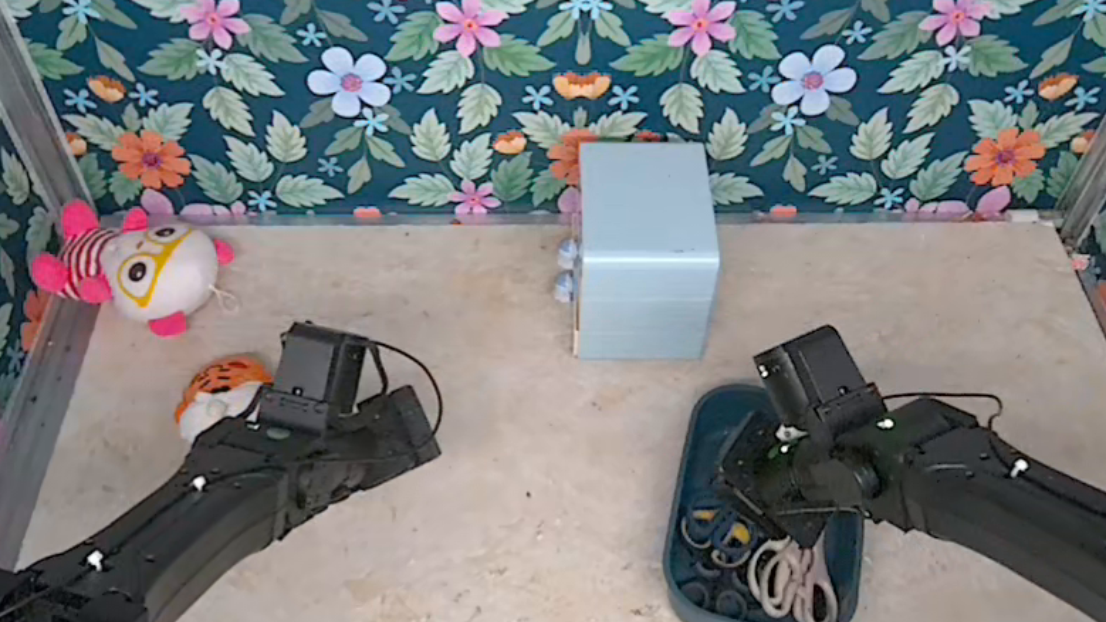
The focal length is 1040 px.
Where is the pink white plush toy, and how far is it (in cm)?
(161, 274), 108.8 cm
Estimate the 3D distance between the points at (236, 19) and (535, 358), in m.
0.47
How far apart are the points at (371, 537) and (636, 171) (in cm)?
44.4
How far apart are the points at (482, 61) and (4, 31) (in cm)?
48.6
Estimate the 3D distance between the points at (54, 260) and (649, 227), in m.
0.64
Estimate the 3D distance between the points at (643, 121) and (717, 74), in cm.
9.5
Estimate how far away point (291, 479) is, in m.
0.65
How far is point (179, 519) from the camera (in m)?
0.56
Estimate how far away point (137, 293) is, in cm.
108.6
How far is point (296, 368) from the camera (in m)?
0.73
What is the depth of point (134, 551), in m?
0.53
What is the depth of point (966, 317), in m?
1.15
